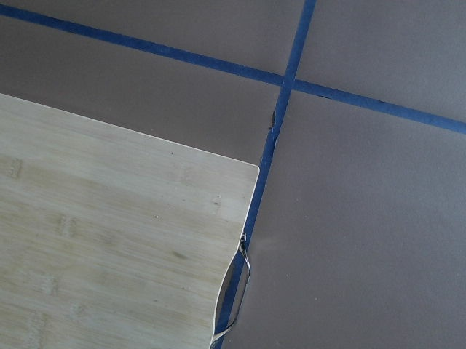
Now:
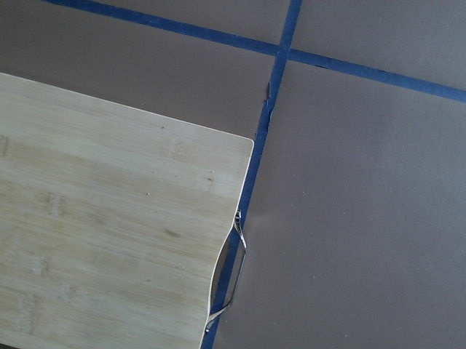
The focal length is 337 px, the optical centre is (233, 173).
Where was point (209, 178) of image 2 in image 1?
[216, 202]
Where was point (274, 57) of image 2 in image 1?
[279, 87]
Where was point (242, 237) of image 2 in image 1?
[246, 259]
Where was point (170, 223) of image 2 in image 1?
[177, 245]
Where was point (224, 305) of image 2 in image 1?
[228, 325]
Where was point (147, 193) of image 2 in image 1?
[156, 216]
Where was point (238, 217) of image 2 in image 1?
[243, 240]
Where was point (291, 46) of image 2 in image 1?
[296, 77]
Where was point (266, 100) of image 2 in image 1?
[271, 128]
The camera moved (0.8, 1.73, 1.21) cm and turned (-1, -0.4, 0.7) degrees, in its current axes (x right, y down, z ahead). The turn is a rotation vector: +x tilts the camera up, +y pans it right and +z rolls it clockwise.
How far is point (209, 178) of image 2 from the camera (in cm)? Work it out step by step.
Same point in image 1: (216, 202)
Lens distortion: small
With the camera's turn undone = (216, 202) rotated by (1, 0.4, -0.7) degrees = (219, 196)
Parallax in y = 196 - 178 = 18 px
Pixels from centre = 196 - 173 = 23 px
Depth = (focal length * move down - pixels from centre * move ahead) / parallax = (337 * 1.73 - 23 * 1.21) / 18 = (583.01 - 27.83) / 18 = 555.18 / 18 = 30.8 cm
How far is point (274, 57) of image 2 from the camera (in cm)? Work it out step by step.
Same point in image 1: (279, 87)
Lens distortion: small
With the camera's turn undone = (279, 87) rotated by (1, 0.4, -0.7) degrees = (281, 80)
Parallax in y = 80 - 57 = 23 px
Pixels from centre = 80 - 173 = -93 px
Depth = (focal length * move down - pixels from centre * move ahead) / parallax = (337 * 1.73 - (-93) * 1.21) / 23 = (583.01 - (-112.53)) / 23 = 695.54 / 23 = 30.2 cm
